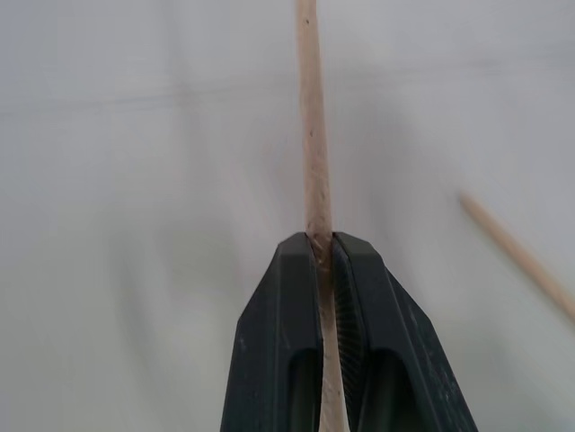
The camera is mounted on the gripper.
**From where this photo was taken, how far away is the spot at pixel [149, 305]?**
12.7 cm

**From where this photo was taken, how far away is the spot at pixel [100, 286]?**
12.9 cm

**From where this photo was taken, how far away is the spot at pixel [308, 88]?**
13.3 cm

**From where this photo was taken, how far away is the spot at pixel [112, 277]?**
13.0 cm

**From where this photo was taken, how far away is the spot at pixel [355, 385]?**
6.5 cm

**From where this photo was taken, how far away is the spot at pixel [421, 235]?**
13.4 cm

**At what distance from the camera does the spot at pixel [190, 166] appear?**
14.4 cm

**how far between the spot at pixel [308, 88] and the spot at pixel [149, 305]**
9.8 cm

